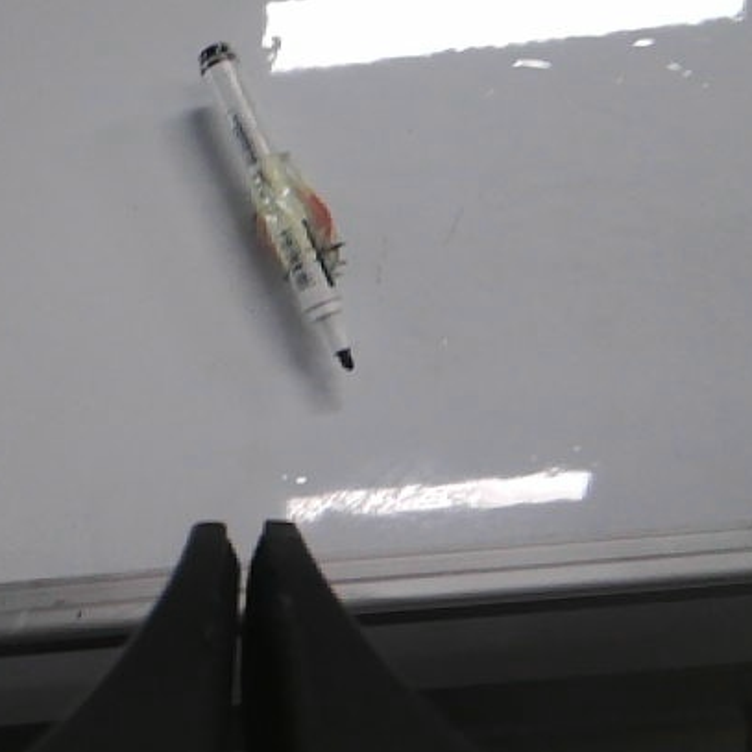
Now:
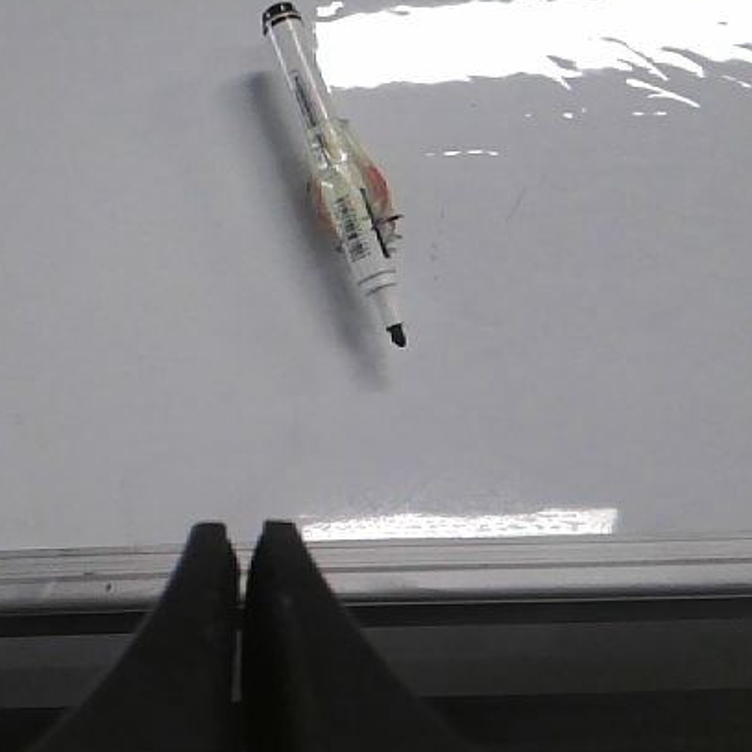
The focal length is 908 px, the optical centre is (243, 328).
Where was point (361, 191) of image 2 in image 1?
[303, 223]
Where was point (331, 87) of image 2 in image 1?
[273, 117]
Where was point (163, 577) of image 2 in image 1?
[135, 599]
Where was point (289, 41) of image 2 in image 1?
[226, 81]
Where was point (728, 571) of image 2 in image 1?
[667, 566]
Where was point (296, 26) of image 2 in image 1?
[233, 65]
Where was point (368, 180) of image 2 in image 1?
[310, 210]
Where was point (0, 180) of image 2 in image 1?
out of view
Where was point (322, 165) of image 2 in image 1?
[265, 200]
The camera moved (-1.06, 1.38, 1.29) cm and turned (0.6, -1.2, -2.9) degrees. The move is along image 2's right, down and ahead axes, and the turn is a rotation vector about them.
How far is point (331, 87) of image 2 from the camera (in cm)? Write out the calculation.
In image 1: (273, 117)
Lens distortion: small
With the camera's turn undone = (273, 117) rotated by (-0.6, 1.2, 2.9) degrees = (302, 129)
Disparity in y = 129 - 87 = 42 px
Pixels from centre = 129 - 328 = -199 px
Depth = (focal length * move down - pixels from centre * move ahead) / disparity = (908 * 1.38 - (-199) * 1.29) / 42 = (1253.04 - (-256.71)) / 42 = 1509.75 / 42 = 35.9 cm
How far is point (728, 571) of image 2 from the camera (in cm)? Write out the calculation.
In image 1: (667, 566)
Lens distortion: small
With the camera's turn undone = (667, 566) rotated by (-0.6, 1.2, 2.9) degrees = (679, 601)
Disparity in x = 679 - 728 = -49 px
Pixels from centre = 679 - 243 = 436 px
Depth = (focal length * move right - pixels from centre * move ahead) / disparity = (908 * (-1.06) - 436 * 1.29) / (-49) = (-962.48 - 562.44) / (-49) = -1524.92 / (-49) = 31.1 cm
